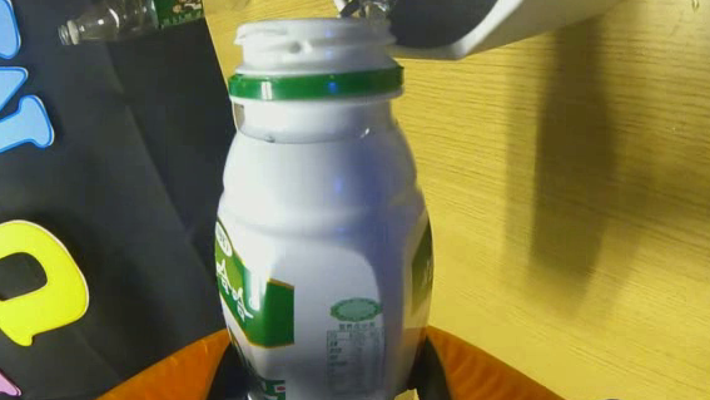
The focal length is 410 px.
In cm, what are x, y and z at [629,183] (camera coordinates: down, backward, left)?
(-0.6, -16.6, -13.2)

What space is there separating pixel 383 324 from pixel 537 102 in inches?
6.32

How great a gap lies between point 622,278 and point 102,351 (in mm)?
952

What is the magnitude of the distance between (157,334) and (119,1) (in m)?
0.764

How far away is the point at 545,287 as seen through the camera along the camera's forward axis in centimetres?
25.2

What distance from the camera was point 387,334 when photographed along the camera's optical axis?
0.312 ft

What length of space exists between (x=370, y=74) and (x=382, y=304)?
0.057m

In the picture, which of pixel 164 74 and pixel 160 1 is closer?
pixel 160 1

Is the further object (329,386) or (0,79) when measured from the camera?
(0,79)

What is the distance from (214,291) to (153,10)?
67.1 centimetres

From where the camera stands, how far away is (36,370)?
0.651 meters

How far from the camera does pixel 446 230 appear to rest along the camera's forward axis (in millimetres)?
326

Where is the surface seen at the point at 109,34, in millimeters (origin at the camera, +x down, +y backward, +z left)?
(-201, -352, 266)

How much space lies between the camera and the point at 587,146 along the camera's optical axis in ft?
0.584

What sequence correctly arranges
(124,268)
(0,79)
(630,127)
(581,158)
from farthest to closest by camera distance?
(124,268) → (0,79) → (581,158) → (630,127)

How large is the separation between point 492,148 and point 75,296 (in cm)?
83.2

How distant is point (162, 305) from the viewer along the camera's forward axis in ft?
2.569

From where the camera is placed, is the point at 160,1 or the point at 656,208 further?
the point at 160,1

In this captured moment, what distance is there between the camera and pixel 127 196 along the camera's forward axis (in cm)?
69.6

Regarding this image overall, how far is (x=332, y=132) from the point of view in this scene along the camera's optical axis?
81 millimetres

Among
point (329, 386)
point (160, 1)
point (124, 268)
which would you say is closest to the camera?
point (329, 386)

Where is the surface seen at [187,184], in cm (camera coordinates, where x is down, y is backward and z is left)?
(-3.0, -75.0, 32.6)

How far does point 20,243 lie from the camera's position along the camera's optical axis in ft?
1.964
